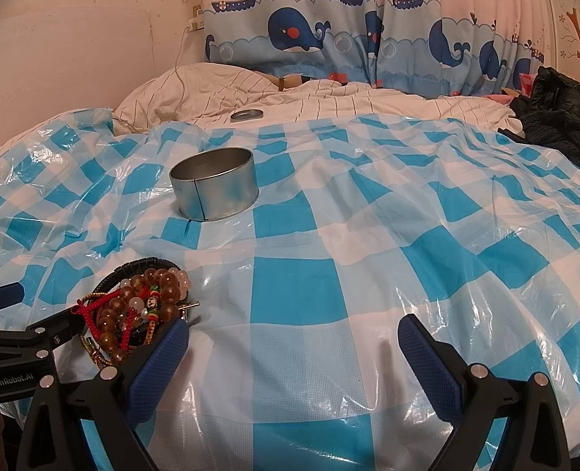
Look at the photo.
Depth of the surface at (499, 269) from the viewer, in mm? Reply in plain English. Looks like 154 mm.
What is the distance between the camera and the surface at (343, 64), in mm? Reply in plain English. The surface at (343, 64) sits about 909 mm away.
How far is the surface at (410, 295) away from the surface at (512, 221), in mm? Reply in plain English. My estimate is 161 mm.
